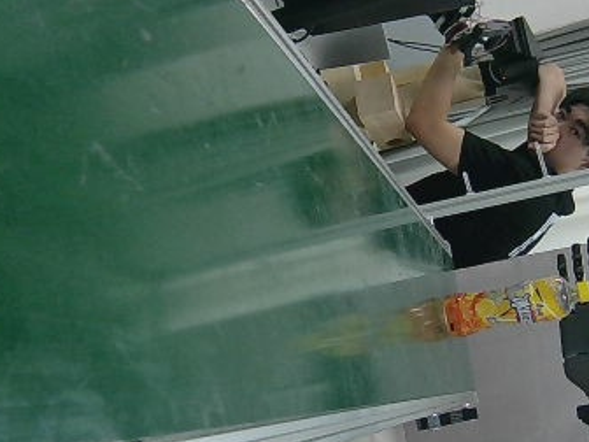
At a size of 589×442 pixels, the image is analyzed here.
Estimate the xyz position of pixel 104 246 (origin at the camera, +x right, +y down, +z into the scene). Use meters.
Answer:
(-0.058, 0.008, 0.253)

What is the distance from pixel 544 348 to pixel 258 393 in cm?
143.0

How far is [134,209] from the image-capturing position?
28.0 centimetres

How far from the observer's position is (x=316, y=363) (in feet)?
1.540

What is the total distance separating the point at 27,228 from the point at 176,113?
132mm

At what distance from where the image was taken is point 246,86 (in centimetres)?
44.9

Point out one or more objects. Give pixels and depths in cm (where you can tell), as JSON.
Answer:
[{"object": "bottle", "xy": [500, 313]}, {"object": "belt", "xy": [72, 155], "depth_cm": 24.8}]

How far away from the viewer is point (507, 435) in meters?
1.662

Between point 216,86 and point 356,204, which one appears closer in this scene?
point 216,86

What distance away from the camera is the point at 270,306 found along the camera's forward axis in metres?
0.407

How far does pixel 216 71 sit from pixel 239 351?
140 millimetres

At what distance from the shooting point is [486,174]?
191.0cm

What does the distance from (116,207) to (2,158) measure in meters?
0.057

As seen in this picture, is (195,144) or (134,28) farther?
(195,144)

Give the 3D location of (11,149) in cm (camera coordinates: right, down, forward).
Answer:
(-7.2, -1.8, 21.7)

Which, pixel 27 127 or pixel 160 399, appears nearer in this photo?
pixel 27 127

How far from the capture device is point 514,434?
1656mm

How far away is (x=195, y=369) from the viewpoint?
302 mm
